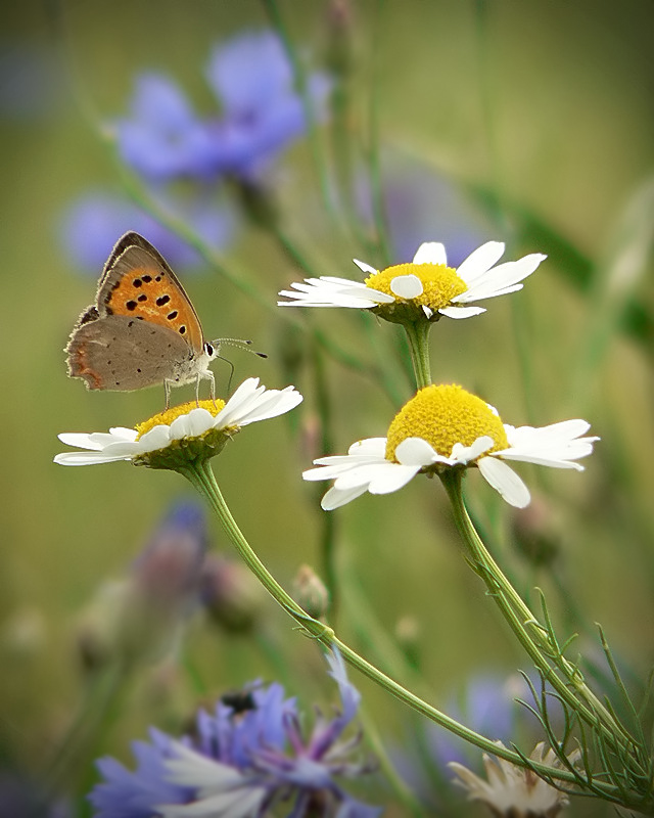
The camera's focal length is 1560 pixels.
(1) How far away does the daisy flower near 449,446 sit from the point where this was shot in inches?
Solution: 5.0 inches.
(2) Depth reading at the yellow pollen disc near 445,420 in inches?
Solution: 5.0 inches.
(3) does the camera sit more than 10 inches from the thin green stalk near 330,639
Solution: No.
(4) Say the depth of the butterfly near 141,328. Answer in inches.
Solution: 6.4 inches.
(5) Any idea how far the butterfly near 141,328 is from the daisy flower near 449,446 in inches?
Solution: 1.9 inches.
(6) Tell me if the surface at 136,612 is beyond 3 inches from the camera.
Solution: Yes.
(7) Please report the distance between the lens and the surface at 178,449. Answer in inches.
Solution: 5.3 inches.
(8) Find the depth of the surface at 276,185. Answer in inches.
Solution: 8.6 inches.
